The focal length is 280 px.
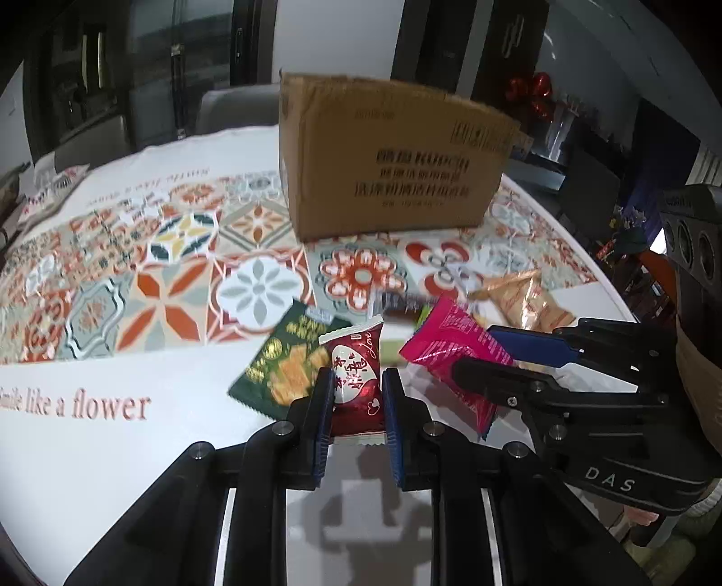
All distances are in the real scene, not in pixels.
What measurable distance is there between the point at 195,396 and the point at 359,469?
0.117 metres

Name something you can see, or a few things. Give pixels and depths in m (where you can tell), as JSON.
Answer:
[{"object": "dark red snack packet", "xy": [354, 383], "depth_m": 0.120}, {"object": "dark green cracker packet", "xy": [289, 361], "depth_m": 0.173}, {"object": "table", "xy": [136, 451]}]

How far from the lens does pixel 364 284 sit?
0.239 metres

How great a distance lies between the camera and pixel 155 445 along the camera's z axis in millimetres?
129

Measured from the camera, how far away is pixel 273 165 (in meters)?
0.384

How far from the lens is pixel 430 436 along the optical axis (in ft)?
0.251

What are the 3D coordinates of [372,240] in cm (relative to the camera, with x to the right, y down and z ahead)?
(1.5, -6.8, 28.1)

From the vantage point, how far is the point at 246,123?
53.9 centimetres

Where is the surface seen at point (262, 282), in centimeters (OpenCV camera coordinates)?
(-8.1, -2.1, 22.7)

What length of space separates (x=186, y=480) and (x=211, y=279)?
0.658 feet

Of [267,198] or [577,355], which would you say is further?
[267,198]

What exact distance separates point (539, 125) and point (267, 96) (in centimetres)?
300.4

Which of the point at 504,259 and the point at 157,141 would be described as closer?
the point at 504,259

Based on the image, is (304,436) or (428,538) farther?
(428,538)

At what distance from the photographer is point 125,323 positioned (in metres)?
0.179

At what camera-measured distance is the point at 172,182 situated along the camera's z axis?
33.6 centimetres

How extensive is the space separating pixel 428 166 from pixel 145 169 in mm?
525

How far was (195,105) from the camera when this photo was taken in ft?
3.178
